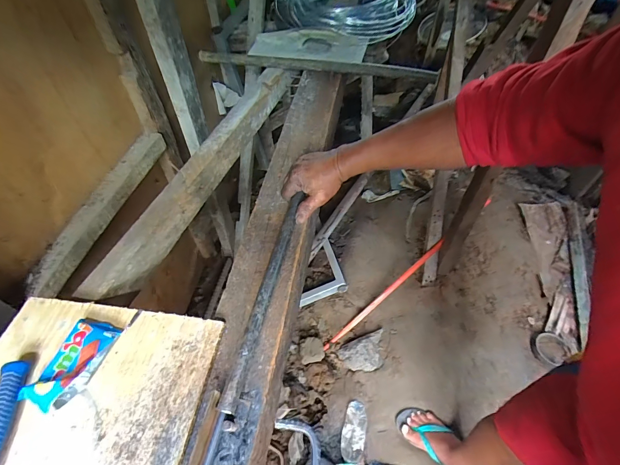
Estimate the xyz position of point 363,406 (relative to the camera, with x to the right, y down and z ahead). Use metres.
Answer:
(0.182, 0.592, 1.103)

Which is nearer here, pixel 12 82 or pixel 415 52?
pixel 12 82

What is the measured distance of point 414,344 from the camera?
1.210 metres

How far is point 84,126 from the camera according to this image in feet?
2.607

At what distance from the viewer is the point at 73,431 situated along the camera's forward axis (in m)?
0.382

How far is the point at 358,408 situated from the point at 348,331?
0.887ft

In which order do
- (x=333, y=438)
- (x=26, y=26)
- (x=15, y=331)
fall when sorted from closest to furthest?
1. (x=15, y=331)
2. (x=26, y=26)
3. (x=333, y=438)

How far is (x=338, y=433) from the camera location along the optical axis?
107.5 centimetres

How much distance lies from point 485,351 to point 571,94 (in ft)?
3.767

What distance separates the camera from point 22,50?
622mm

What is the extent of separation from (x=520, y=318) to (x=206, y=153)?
1.286 m

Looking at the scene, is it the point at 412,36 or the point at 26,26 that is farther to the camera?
the point at 412,36

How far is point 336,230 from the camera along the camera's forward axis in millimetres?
1556

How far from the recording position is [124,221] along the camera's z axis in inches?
35.47

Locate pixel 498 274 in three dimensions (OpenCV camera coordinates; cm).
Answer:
(77.5, 17.4, 133.4)

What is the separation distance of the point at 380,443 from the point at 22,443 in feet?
3.195

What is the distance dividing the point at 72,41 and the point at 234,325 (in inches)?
29.20

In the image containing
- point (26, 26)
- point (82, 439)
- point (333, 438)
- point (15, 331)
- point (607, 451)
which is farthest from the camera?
point (333, 438)

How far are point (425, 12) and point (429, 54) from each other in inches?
19.48

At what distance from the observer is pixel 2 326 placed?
57.5 centimetres

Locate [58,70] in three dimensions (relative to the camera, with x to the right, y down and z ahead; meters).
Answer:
(-0.545, -0.351, 0.703)

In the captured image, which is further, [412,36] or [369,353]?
[412,36]

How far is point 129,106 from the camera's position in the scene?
36.68 inches
